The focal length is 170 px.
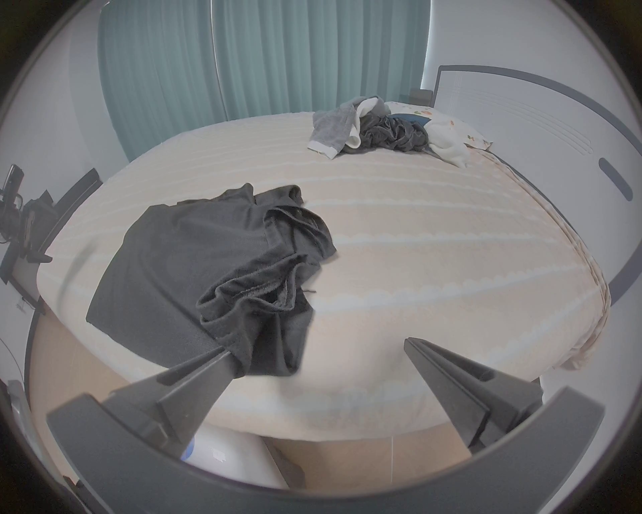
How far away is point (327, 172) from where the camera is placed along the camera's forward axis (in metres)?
0.306

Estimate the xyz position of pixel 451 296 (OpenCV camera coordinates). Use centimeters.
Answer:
(12.9, 3.8, 14.5)

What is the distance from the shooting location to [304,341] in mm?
126

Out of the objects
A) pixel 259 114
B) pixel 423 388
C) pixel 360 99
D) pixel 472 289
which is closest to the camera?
pixel 423 388

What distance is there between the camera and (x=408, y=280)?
158mm

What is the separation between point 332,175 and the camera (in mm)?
298

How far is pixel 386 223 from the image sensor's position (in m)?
0.213

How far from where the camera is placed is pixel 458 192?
27.8cm

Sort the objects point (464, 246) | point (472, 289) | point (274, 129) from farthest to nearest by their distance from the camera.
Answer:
point (274, 129) > point (464, 246) > point (472, 289)

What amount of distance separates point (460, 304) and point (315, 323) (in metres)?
0.142

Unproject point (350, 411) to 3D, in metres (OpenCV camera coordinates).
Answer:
(0.021, 0.108, 0.096)

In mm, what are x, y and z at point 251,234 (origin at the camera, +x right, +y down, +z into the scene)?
(-76, -25, 181)

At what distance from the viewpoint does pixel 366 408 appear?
0.097 m

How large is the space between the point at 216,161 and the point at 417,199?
480mm

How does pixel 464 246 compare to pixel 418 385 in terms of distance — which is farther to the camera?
pixel 464 246

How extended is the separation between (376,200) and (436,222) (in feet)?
0.307

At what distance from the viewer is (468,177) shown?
33.6 cm

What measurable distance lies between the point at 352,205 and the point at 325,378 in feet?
0.680

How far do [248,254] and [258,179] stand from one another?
20.4 centimetres

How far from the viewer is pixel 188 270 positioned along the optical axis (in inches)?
5.75

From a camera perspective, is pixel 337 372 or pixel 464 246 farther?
pixel 464 246

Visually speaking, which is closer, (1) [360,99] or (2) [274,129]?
(1) [360,99]

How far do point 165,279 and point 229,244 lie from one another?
0.078 metres
